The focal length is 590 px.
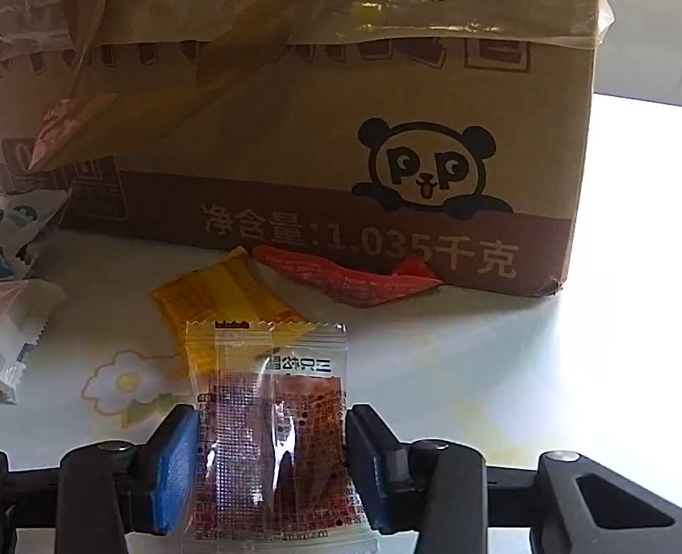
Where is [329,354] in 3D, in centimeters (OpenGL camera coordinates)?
(-0.2, -1.8, -13.9)

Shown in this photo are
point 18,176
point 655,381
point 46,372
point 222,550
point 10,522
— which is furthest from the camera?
point 18,176

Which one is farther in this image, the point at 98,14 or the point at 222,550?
the point at 98,14

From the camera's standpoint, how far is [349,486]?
4.97 inches

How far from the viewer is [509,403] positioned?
18.0 cm

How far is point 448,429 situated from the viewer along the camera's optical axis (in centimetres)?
17.4

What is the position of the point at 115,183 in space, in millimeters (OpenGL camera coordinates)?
(-103, 43, -258)

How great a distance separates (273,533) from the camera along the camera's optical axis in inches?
4.75

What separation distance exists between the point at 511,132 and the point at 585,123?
2.5 cm

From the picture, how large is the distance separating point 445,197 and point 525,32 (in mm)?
66

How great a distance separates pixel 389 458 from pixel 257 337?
5.0cm

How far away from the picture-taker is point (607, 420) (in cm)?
17.0

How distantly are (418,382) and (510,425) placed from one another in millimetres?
33

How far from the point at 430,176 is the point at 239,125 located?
0.07 m

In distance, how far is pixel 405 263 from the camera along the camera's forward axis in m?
0.22

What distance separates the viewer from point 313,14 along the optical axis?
17.2 cm

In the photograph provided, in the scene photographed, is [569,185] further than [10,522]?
Yes

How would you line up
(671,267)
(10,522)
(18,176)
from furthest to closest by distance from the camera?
(18,176) → (671,267) → (10,522)

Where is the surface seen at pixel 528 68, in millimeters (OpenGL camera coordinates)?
(59, 63, -170)

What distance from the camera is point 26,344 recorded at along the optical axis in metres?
0.21

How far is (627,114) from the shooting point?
36.7 centimetres

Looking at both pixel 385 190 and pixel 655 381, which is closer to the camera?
pixel 655 381

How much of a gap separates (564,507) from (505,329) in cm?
13.6
